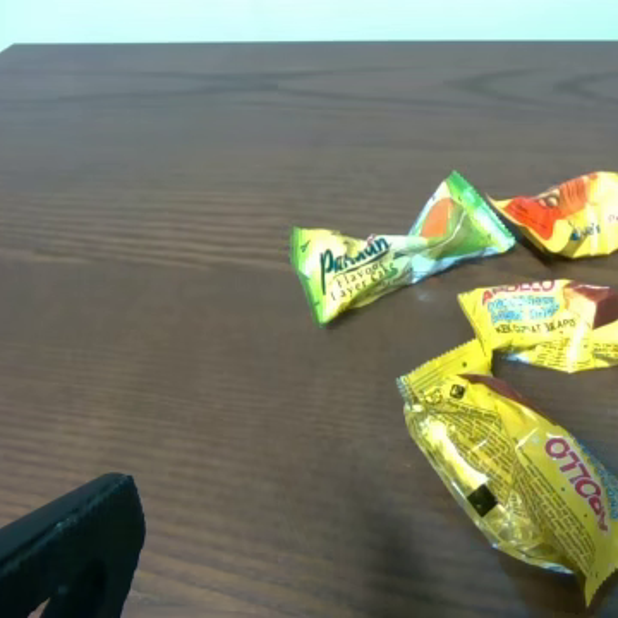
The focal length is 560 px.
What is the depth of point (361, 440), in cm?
25.4
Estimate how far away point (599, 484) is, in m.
0.204
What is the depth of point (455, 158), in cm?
41.0
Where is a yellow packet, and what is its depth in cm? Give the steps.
Pixel: (553, 508)
Edges: (413, 372), (615, 571)
Size in pixels = √((615 - 413)² + (571 - 372)²) = 284 px
True size ≈ 10.5 cm
Distance from the camera = focal length · true size / size in pixels = 560 · 10.5 / 284 = 20.7 cm
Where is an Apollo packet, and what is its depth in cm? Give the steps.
Pixel: (599, 212)
Edges: (595, 174), (615, 249)
Size in pixels = √((615 - 595)² + (249 - 174)²) = 78 px
True size ≈ 4.4 cm
Distance from the camera = focal length · true size / size in pixels = 560 · 4.4 / 78 = 31.6 cm
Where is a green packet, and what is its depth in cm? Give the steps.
Pixel: (351, 268)
Edges: (300, 280), (487, 205)
Size in pixels = √((487 - 300)² + (280 - 205)²) = 201 px
True size ≈ 11.3 cm
Distance from the camera = focal length · true size / size in pixels = 560 · 11.3 / 201 = 31.5 cm
